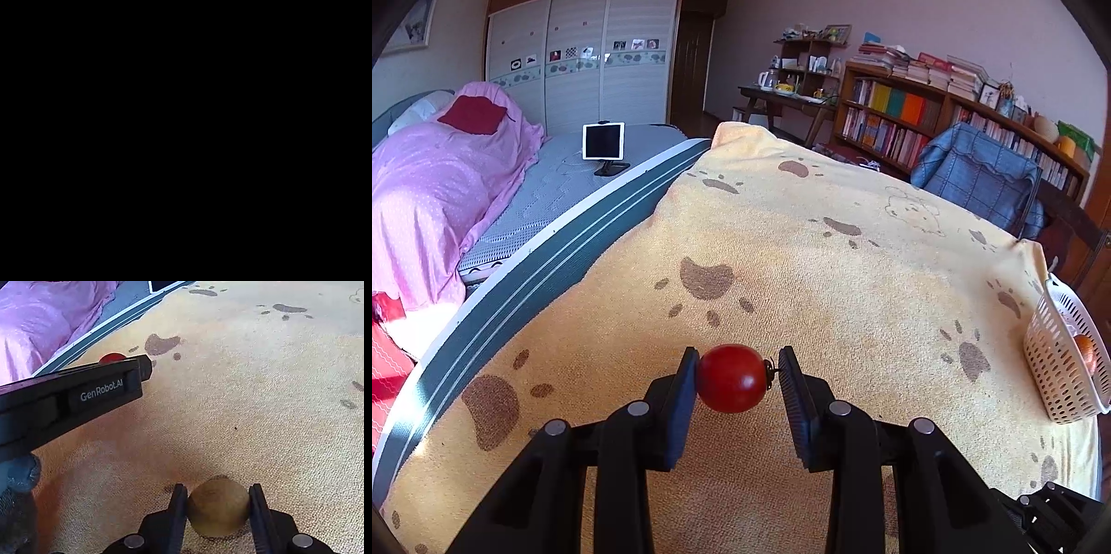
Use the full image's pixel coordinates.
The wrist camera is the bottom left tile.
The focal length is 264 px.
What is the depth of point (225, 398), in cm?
20.5
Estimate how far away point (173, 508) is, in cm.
10.1
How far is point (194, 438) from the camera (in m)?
0.182
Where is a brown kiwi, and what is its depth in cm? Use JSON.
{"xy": [217, 508], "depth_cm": 11.3}
